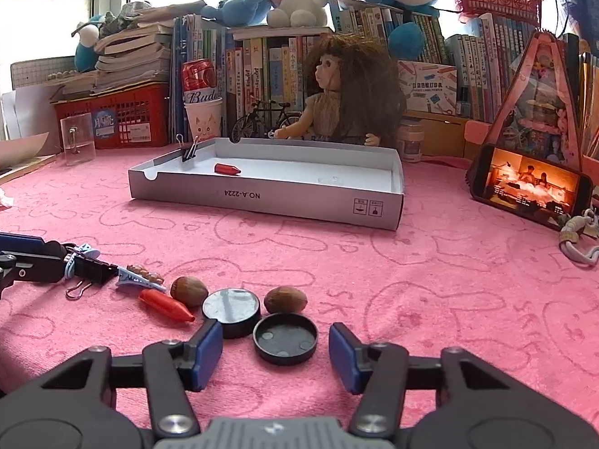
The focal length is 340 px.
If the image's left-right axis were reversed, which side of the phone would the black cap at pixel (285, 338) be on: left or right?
right
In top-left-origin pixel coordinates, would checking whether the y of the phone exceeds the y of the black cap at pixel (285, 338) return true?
no
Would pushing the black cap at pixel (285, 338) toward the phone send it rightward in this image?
yes
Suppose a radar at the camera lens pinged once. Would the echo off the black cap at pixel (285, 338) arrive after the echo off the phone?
no
